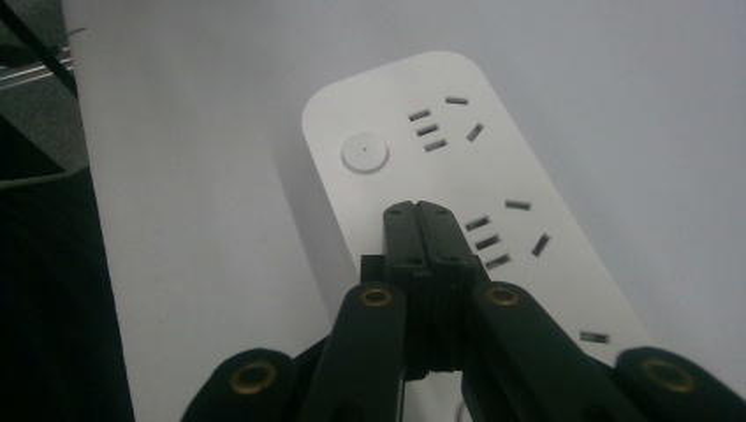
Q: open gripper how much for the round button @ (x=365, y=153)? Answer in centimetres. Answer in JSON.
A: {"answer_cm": 1.5}
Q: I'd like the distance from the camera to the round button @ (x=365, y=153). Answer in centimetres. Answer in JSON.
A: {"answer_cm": 12.3}
